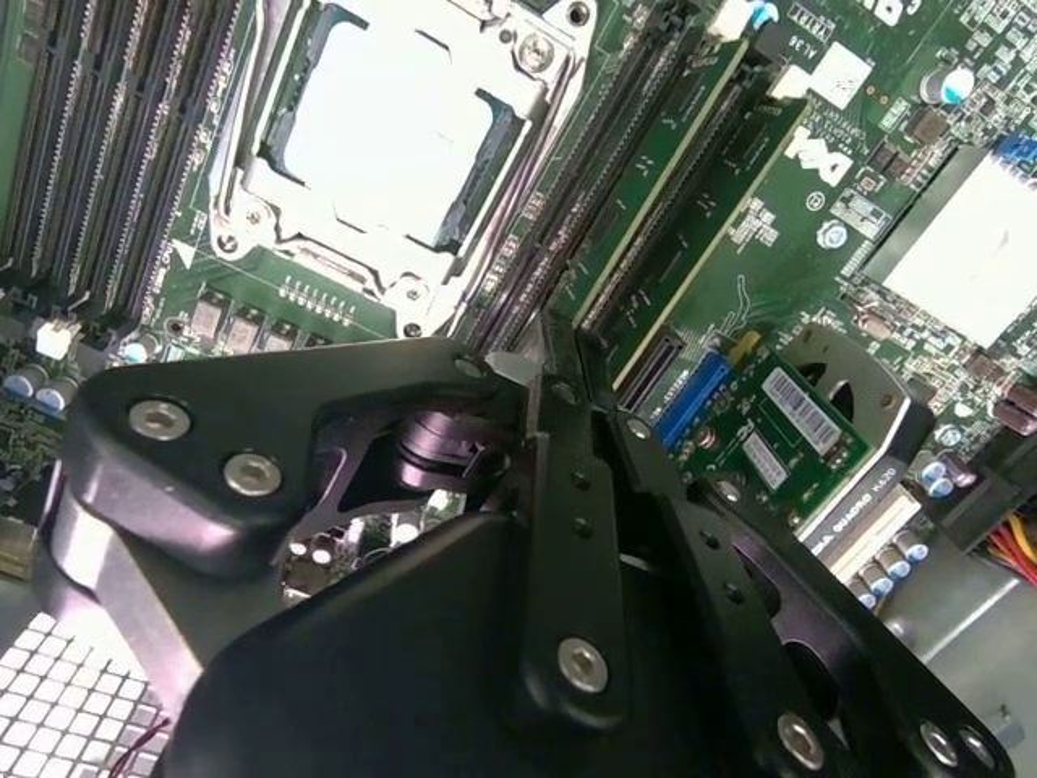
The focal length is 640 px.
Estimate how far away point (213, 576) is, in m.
0.069
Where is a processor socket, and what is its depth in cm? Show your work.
Location: (401, 128)
Endpoints: (256, 66), (529, 182)
Size in the image = √((529 - 256)² + (182 - 66)²) = 297 px
Real size ≈ 7.3 cm
Depth = focal length · real size / size in the image = 640 · 7.3 / 297 = 15.7 cm
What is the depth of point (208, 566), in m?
0.068
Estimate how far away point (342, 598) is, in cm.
6.8
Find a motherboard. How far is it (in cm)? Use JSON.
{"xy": [556, 169], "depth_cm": 17.0}
